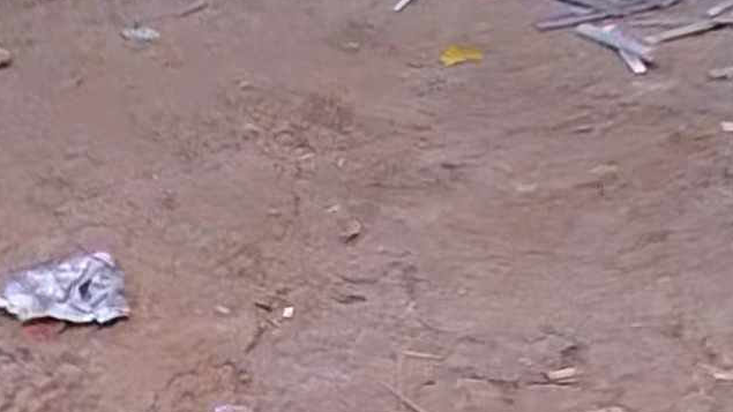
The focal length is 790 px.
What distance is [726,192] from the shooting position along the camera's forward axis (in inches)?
54.44

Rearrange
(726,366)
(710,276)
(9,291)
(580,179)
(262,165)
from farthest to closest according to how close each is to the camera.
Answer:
(262,165) → (580,179) → (9,291) → (710,276) → (726,366)

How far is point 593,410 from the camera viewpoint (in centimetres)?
103.7

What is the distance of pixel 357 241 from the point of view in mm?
1419

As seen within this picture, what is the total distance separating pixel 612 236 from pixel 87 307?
34.32 inches

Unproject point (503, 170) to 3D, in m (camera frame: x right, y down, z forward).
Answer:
(0.271, -0.071, 1.567)

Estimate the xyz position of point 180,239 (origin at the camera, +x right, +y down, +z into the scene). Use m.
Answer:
(-0.346, 0.062, 1.481)

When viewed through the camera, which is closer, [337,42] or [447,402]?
[447,402]

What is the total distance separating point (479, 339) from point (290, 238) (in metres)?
0.446

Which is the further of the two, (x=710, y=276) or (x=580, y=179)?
(x=580, y=179)

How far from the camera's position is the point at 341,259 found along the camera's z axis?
1.384 meters

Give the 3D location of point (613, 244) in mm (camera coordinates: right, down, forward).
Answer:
(405, 62, 1303)

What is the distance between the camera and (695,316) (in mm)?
1124

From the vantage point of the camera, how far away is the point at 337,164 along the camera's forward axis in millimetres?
1639

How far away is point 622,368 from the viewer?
107.9 cm

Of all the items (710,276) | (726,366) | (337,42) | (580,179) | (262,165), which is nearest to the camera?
(726,366)

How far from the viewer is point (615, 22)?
205.9cm

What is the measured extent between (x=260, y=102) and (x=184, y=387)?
1.074 metres

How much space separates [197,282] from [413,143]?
0.561 meters

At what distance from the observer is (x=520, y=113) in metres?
1.720

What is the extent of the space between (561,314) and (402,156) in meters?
0.601

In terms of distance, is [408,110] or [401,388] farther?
[408,110]

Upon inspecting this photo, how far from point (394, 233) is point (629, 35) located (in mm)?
848
